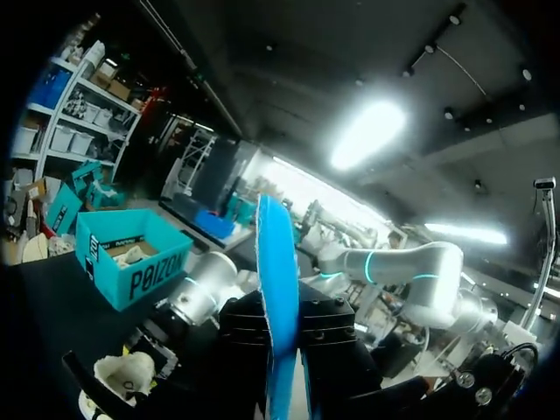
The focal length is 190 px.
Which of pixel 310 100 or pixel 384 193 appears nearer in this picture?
pixel 310 100

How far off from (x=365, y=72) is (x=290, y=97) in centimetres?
136.7

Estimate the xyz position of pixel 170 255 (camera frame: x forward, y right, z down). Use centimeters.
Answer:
(53.8, -39.1, 14.1)

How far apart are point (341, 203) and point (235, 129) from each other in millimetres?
3119

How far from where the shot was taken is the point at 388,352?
122.1 centimetres

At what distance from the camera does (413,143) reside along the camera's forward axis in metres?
1.889

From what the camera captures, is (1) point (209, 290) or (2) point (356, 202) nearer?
(1) point (209, 290)

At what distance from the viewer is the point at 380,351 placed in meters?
1.316

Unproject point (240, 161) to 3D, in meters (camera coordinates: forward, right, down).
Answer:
(2.130, -0.531, -0.645)

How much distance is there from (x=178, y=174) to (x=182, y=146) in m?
0.797

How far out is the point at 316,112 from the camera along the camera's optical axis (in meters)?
2.532

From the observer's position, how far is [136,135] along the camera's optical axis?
2342mm

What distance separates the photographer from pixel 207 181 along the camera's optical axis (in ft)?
6.547

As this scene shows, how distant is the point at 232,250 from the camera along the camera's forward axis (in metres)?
1.360

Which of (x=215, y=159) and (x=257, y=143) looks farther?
(x=257, y=143)

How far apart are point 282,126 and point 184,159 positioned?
2313 millimetres

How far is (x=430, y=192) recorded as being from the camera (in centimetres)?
246.7

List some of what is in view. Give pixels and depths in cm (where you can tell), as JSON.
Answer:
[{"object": "shoebox", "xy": [131, 258], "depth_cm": 44.9}, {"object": "insole", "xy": [278, 289]}]
